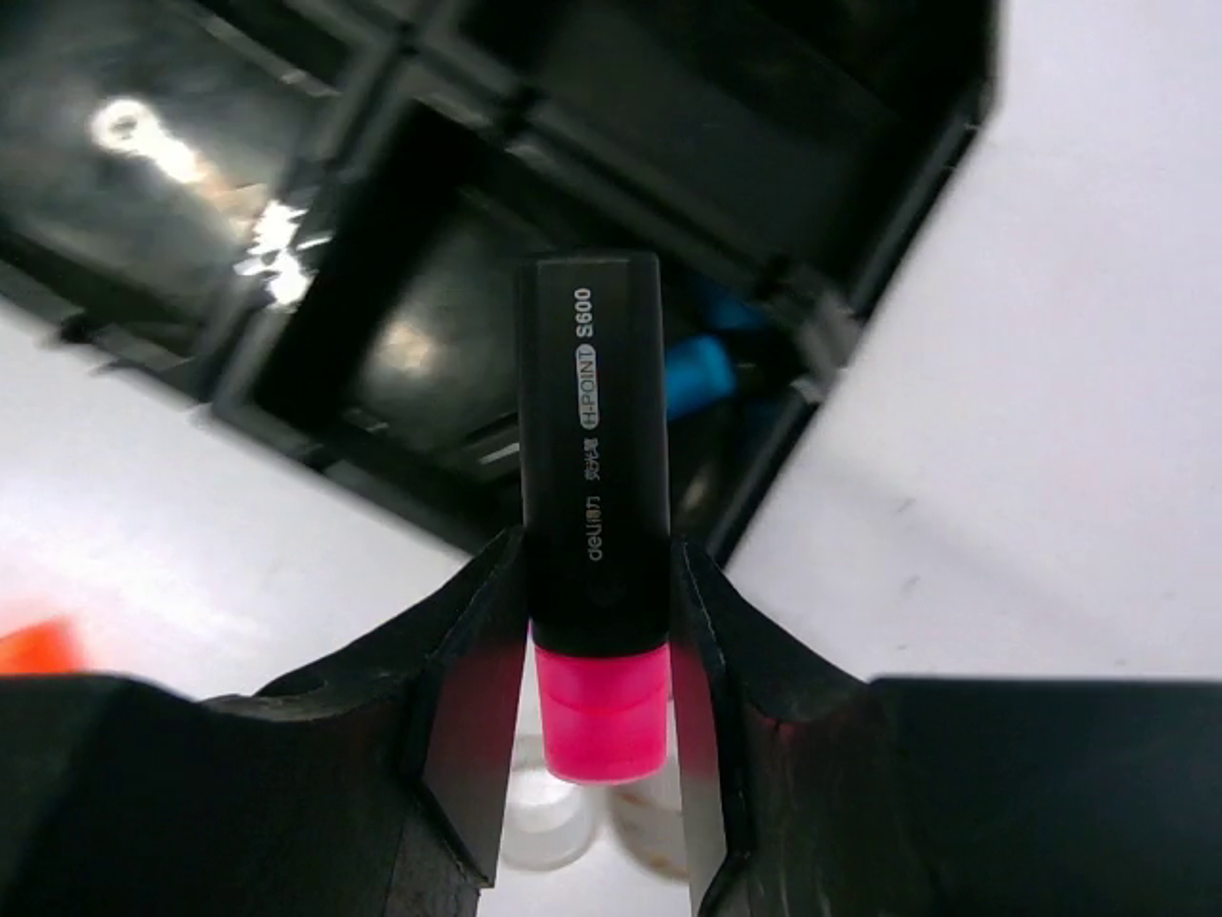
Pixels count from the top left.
Prompt: In terms of depth, which comes first from the camera: the pink cap or the black four-compartment tray seen at (308, 239)?
Response: Checking the pink cap against the black four-compartment tray seen at (308, 239), the one with less depth is the pink cap.

Prompt: How wide does the pink highlighter measure? A rough figure will do.
Response: Measured across, the pink highlighter comes to 25 millimetres.

Prompt: Need depth of the pink highlighter from the camera. A rough figure will do.
Response: The camera sees the pink highlighter at a depth of 125 millimetres.

